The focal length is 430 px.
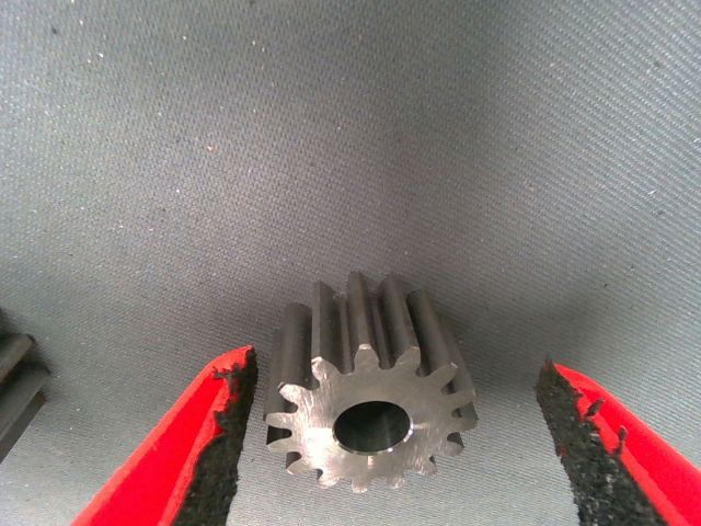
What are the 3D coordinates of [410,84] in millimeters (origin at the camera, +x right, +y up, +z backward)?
(9, 33, -76)

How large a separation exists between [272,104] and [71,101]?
0.04 meters

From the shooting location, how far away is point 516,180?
0.285 ft

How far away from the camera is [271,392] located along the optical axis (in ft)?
0.27

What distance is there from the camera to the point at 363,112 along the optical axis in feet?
0.26

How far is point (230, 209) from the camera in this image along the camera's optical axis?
8.5 centimetres

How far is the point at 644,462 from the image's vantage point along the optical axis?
0.07 m

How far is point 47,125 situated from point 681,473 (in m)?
0.12

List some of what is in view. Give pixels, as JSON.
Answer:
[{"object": "smaller gear", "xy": [367, 400]}]

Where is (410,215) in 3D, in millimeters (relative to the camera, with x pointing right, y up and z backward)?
(11, 11, -89)

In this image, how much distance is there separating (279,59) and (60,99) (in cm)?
3.9

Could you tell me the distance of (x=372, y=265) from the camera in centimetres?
9.4

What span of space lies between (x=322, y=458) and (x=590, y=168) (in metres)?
0.08

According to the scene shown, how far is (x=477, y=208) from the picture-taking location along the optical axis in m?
0.09

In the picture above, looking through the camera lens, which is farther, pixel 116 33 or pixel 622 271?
pixel 622 271

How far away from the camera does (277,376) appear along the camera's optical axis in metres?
0.09

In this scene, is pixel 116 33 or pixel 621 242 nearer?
pixel 116 33
